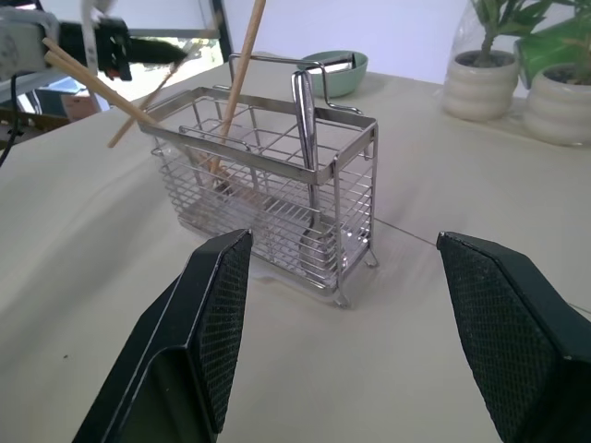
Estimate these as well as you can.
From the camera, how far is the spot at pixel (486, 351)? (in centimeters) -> 7.5 centimeters.
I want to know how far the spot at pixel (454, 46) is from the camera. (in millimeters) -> 539 millimeters.
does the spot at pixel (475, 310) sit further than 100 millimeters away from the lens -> Nope.
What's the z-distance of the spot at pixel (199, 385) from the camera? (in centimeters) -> 6.1 centimeters.
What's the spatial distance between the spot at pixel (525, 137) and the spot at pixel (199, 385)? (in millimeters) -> 550 millimeters.
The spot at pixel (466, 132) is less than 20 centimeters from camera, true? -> Nope.
